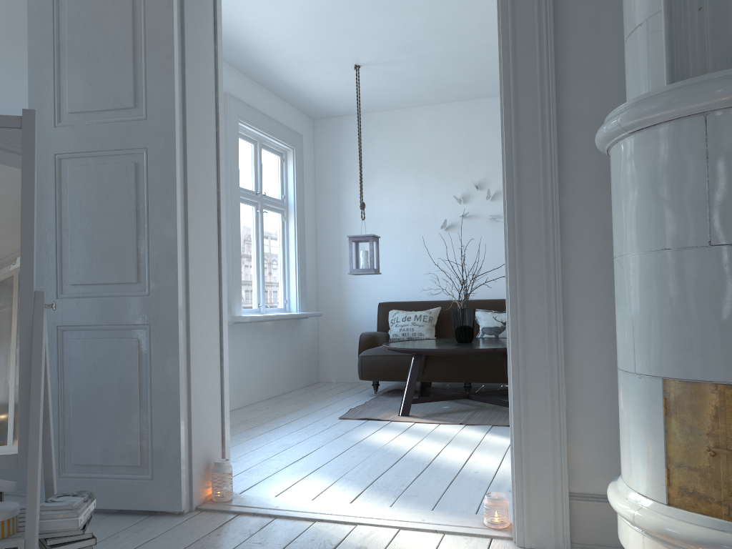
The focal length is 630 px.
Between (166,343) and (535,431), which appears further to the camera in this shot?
(166,343)

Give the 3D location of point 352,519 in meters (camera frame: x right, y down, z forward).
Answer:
(-0.05, 0.89, 2.42)

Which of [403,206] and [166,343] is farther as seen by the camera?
[403,206]

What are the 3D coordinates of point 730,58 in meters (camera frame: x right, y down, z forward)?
(0.92, -0.57, 1.60)

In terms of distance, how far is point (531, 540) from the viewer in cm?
212

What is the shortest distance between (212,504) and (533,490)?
1329 mm

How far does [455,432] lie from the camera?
4020 mm

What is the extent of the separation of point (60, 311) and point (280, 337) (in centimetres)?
334

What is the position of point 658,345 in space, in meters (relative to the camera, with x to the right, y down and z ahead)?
(0.73, 0.15, 1.58)

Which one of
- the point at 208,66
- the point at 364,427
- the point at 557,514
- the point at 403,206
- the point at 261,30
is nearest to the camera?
the point at 557,514

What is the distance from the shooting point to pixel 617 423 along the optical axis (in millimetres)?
2087

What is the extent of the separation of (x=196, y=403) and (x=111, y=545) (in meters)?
0.62

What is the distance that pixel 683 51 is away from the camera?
164 centimetres

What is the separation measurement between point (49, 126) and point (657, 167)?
2348 mm

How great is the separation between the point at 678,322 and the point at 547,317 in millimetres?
597

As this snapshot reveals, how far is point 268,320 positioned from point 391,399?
1.26 metres

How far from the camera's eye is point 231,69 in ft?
17.2

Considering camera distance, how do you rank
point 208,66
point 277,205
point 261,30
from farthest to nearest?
point 277,205 → point 261,30 → point 208,66

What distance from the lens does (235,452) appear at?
3.60 metres

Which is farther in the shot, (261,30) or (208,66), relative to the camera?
(261,30)

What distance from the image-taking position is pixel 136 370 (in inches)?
101

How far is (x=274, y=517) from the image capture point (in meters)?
2.49

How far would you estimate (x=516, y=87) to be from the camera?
85.0 inches
